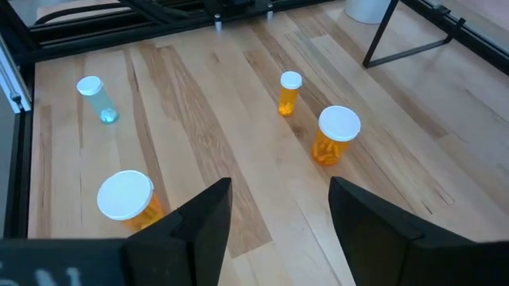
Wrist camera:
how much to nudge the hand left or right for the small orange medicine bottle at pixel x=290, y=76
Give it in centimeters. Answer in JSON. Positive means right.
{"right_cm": 3.1}
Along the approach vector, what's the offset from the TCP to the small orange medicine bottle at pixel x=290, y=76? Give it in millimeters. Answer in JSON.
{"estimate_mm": 239}
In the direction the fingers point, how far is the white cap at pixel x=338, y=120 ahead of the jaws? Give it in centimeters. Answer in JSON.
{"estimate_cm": 17.8}
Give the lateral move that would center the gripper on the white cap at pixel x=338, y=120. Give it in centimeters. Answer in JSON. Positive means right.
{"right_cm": 7.8}
